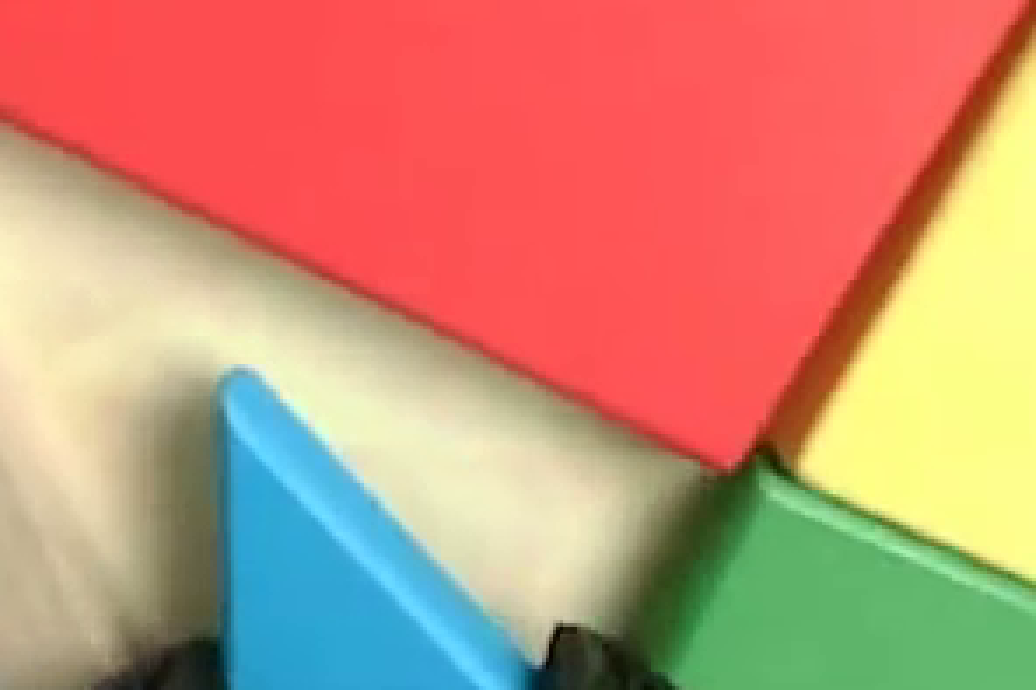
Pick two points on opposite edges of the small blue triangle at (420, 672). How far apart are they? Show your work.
Real size ≈ 2.3 cm
Endpoints: (222, 674), (530, 671)
Size in pixels = √((530 - 222)² + (674 - 671)²) = 308 px
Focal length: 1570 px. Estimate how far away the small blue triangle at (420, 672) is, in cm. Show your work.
Distance = focal length · real size / size in pixels = 1570 · 2.3 / 308 = 11.7 cm
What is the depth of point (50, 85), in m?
0.103
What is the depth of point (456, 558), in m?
0.124
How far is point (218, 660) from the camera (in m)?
0.118
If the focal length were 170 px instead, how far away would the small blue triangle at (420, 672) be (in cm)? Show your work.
Distance = focal length · real size / size in pixels = 170 · 2.3 / 308 = 1.3 cm
